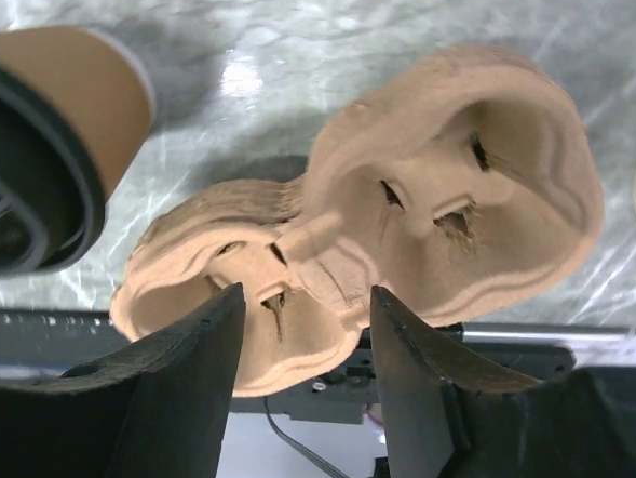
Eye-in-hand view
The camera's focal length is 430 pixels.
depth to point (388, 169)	19cm
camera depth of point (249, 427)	40cm
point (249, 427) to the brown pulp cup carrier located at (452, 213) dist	30cm
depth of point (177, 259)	18cm
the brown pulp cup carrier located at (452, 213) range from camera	21cm
